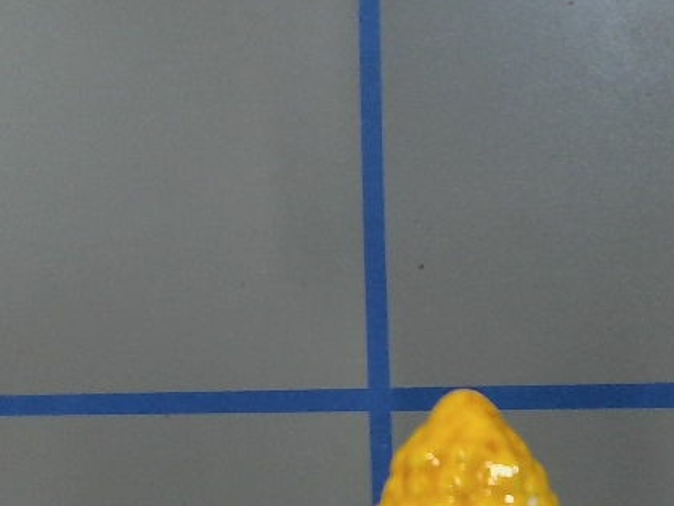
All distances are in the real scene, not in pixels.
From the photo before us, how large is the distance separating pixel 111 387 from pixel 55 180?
0.11 meters

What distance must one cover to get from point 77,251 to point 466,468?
283 millimetres

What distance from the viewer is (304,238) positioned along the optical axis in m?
0.34

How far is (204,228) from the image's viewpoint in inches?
14.03

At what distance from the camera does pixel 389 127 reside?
0.33 metres

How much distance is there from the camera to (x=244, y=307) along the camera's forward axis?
1.135ft

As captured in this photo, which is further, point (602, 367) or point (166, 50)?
point (166, 50)

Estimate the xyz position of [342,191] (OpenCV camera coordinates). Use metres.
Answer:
(0.003, -0.028, 0.337)

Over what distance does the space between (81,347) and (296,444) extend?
4.68 inches

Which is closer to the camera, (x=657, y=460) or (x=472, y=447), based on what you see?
(x=472, y=447)

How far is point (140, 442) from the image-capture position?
0.35 m

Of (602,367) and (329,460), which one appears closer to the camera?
(602,367)

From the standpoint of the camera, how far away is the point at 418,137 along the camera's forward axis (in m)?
0.33

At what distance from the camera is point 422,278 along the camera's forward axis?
32.2 centimetres

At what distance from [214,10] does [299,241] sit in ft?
0.40

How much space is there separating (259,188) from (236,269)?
0.04m

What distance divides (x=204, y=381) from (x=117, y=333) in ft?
0.17

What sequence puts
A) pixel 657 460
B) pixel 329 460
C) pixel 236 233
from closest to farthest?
pixel 657 460 → pixel 329 460 → pixel 236 233

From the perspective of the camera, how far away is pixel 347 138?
339 millimetres

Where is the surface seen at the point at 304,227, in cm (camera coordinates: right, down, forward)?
(-1.5, -1.2, 34.1)

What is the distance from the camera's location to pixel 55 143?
1.268 ft

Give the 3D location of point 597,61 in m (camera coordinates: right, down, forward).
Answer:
(0.110, -0.081, 0.308)

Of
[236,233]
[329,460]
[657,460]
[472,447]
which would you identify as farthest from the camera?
[236,233]
